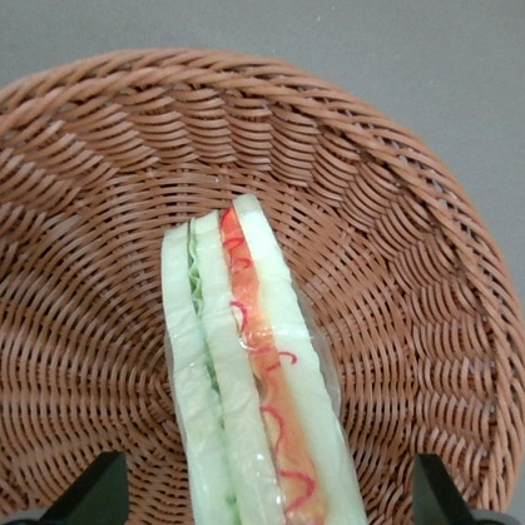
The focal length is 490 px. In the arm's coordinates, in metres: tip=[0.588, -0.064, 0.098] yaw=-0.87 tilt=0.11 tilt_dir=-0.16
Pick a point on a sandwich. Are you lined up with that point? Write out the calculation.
Sandwich: at (258, 412)
Spot straight below the gripper: (274, 461)
Error right in the image: about -0.005 m
Error up in the image: about 0.020 m
Image right, in the arm's axes = (cos(yaw), sin(yaw)) = (cos(-0.87), sin(-0.87)) = (0.645, -0.764)
Image up, in the arm's axes = (-sin(yaw), cos(yaw)) = (0.764, 0.645)
Move = error right * image right + error up * image up = -0.005 * (0.645, -0.764) + 0.020 * (0.764, 0.645) = (0.012, 0.017) m
New position = tip + move = (0.588, -0.064) + (0.012, 0.017) = (0.600, -0.047) m
Distance to move = sqrt(0.012^2 + 0.017^2) = 0.021 m
Lined up (within 0.02 m)? 0.021 >= 0.02, so no
